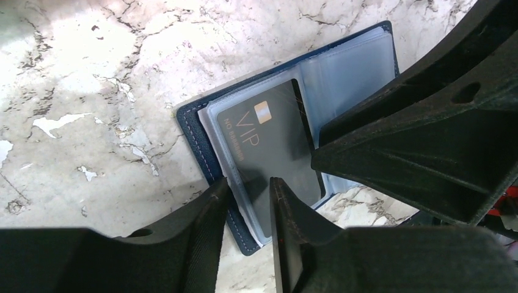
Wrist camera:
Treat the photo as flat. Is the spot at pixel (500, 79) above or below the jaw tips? Above
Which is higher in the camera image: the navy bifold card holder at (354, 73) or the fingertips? The navy bifold card holder at (354, 73)
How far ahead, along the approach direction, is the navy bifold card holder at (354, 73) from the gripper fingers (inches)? Around 2.5 inches
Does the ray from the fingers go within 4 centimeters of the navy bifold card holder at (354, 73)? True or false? False
